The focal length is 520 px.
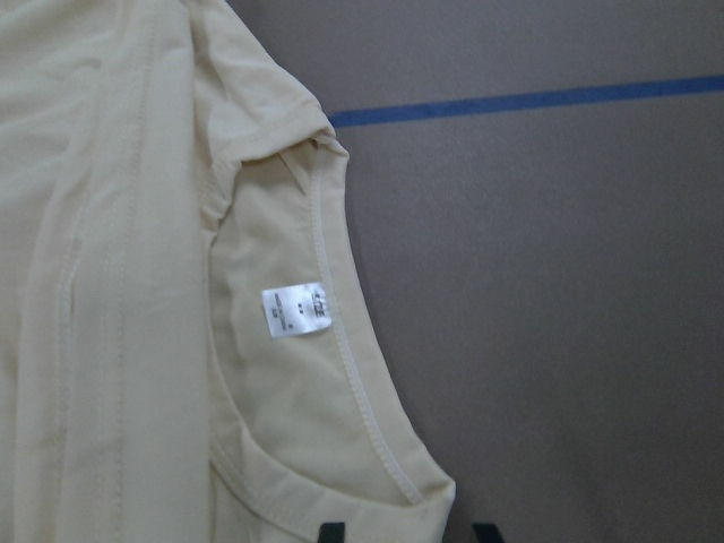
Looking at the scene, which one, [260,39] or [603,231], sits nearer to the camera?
[603,231]

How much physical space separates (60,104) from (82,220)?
0.071 m

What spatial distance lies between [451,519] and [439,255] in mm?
105

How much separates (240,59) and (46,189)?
11.1cm

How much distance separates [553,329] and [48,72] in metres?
0.273

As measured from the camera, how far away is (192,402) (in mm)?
192

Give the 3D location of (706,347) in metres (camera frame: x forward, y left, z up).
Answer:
(0.210, -0.138, -0.031)

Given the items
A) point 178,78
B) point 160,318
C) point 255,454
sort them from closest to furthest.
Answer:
point 255,454, point 160,318, point 178,78

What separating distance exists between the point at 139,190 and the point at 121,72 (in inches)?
3.11

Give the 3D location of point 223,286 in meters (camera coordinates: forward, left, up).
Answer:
(0.211, 0.057, -0.007)

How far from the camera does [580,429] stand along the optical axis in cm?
19.7

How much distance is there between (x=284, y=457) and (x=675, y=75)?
10.54 inches

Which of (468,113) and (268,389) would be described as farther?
(468,113)

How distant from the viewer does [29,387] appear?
19.7 cm

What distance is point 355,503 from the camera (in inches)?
7.17

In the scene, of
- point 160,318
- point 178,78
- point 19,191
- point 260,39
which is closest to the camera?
point 160,318

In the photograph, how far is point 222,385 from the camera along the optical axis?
19.4 centimetres

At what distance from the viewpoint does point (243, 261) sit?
216mm

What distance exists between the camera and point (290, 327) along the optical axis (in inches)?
8.18

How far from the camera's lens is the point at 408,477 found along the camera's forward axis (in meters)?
0.186

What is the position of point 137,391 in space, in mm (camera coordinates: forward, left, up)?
(195, 84, -46)

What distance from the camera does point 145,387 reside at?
0.196 meters

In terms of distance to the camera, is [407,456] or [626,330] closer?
[407,456]
